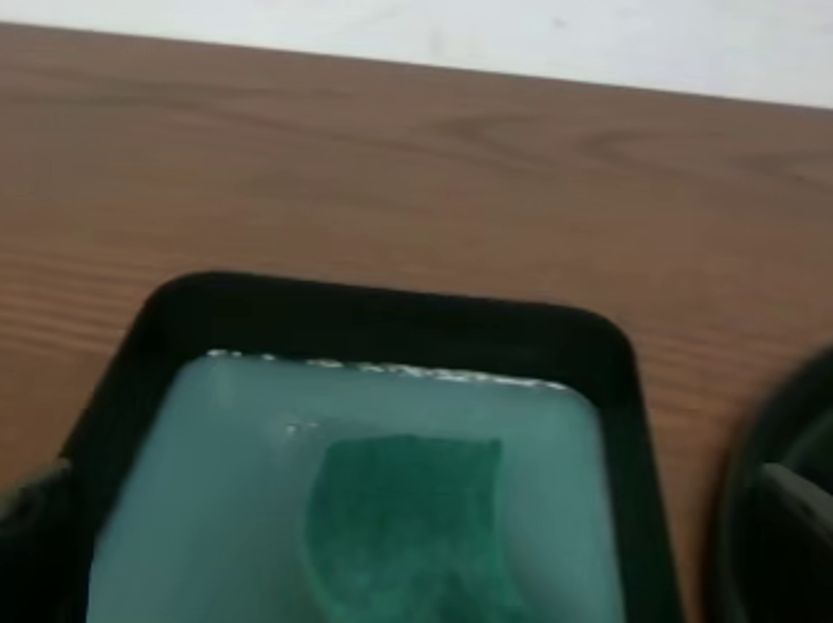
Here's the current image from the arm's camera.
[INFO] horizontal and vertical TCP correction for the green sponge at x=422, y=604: 0.003 meters right, 0.123 meters down
